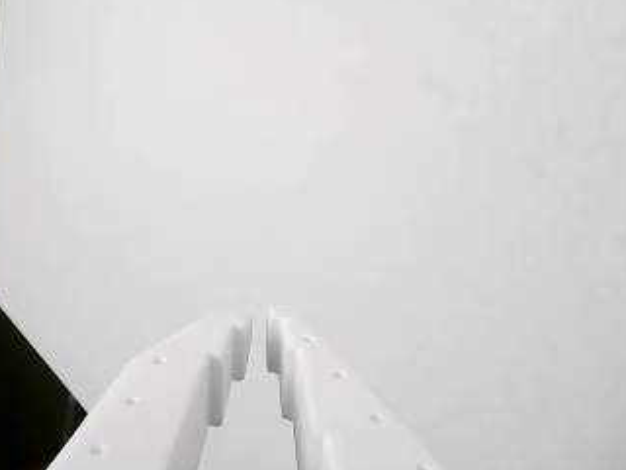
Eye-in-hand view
<question>which of pixel 597,392 and pixel 335,59 does the camera see from farther away</question>
<answer>pixel 335,59</answer>
<question>How much farther from the viewer is pixel 51,167 than pixel 544,279? Give it in cm.</question>
<answer>17.9 centimeters</answer>
<question>What's the 3D distance pixel 484,143 to pixel 472,143? Give it in cm.</question>
<answer>0.4 centimeters</answer>
<question>Identify whichever of pixel 223,286 and pixel 472,143 lies farther from the camera.</question>
<answer>pixel 223,286</answer>
<question>From the camera's point of view, is pixel 484,143 more than 13 centimeters away?</question>
<answer>yes</answer>
<question>What distance separates pixel 544,279 from pixel 335,59? Give it in cm.</question>
<answer>9.6 centimeters</answer>
